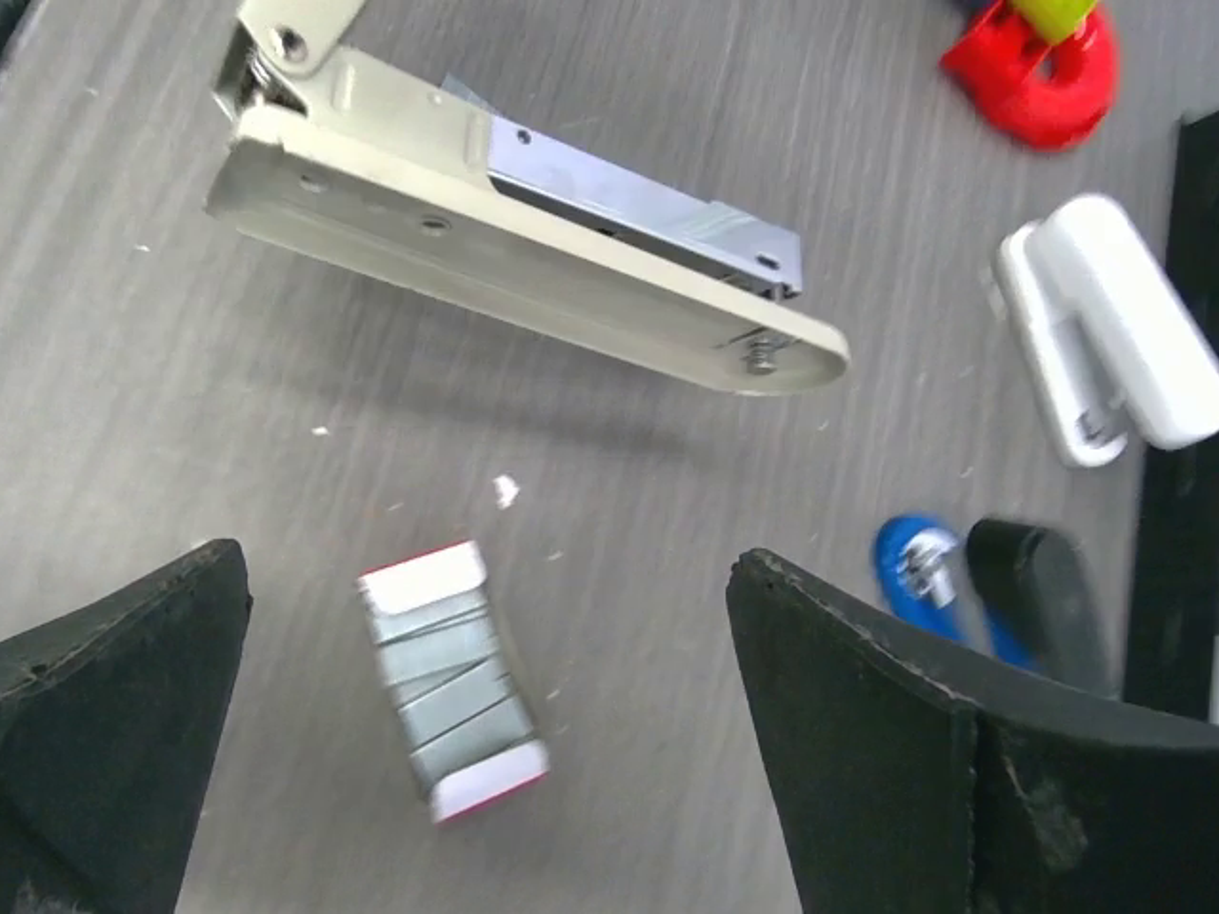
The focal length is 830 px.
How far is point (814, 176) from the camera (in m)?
0.334
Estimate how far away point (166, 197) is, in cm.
25.6
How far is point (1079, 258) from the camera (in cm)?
32.3
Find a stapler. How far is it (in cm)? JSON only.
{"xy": [383, 179], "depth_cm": 13.9}
